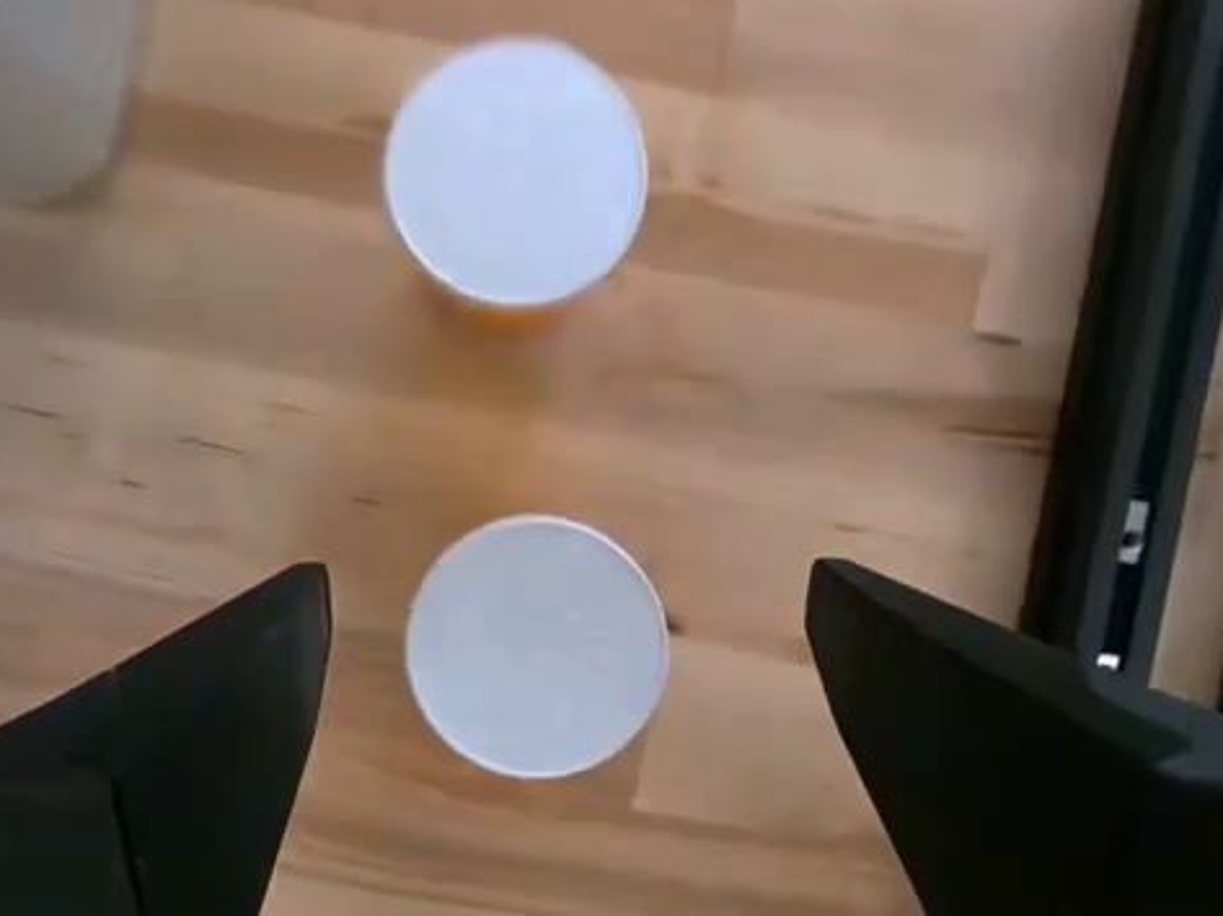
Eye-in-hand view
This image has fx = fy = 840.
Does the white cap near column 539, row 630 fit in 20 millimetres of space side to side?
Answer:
No
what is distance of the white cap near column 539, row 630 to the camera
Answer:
~0.136 metres
